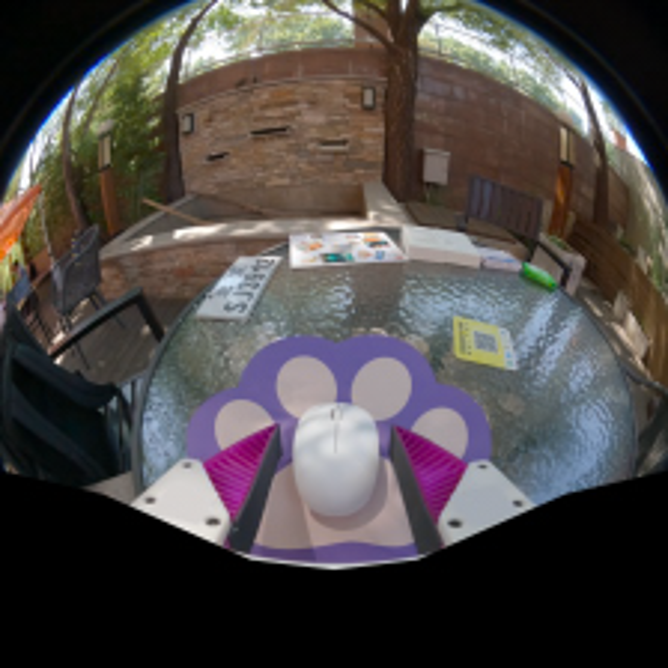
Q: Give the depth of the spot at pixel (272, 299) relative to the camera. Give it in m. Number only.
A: 0.361
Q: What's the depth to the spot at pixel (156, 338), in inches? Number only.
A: 25.4
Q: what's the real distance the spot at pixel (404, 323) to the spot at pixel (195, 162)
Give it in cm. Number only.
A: 363.5
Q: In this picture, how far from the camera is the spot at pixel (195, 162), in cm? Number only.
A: 247.8
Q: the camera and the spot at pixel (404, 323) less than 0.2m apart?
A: no
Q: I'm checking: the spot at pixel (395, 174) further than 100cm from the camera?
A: yes
